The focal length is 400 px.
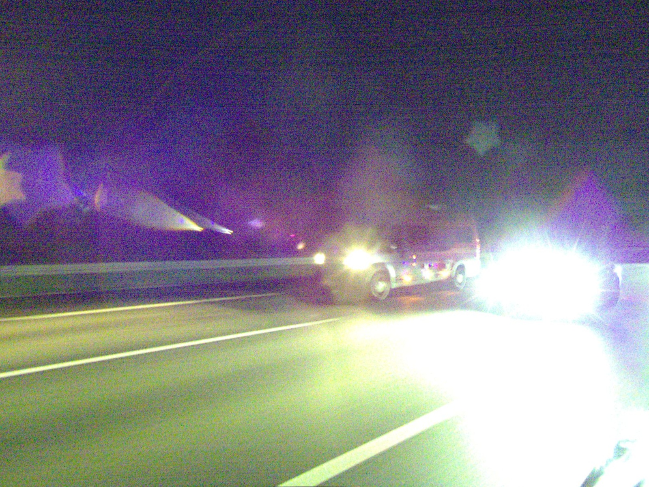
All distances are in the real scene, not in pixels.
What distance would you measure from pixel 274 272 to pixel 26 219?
1251 cm

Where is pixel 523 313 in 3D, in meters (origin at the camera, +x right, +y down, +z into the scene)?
(4.20, 1.42, 8.71)

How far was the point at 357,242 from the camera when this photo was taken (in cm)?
1171

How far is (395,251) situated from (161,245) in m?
12.5

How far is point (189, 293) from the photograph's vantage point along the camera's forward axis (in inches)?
453

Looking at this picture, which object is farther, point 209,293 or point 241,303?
point 209,293

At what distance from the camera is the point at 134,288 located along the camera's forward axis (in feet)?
40.9

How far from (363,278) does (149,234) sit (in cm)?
1154

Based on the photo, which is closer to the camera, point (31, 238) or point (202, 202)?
point (31, 238)

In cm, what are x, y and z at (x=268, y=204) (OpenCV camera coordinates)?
(-317, -212, 2264)

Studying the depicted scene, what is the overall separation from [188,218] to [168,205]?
209 inches

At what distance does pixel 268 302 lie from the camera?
9.90m

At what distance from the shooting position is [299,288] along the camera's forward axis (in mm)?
12803

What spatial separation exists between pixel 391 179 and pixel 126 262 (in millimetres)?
23113

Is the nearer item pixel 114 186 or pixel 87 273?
pixel 87 273

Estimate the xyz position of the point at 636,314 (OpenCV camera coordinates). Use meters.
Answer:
(6.56, 1.44, 8.81)

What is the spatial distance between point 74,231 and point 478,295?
1497cm

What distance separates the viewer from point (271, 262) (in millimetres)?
17802

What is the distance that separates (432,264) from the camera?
12191 mm

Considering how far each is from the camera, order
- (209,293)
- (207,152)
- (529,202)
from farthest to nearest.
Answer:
(529,202), (207,152), (209,293)

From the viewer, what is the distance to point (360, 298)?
35.0 feet

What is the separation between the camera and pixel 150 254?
1731 centimetres

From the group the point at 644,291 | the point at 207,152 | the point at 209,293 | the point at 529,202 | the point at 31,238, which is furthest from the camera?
the point at 529,202
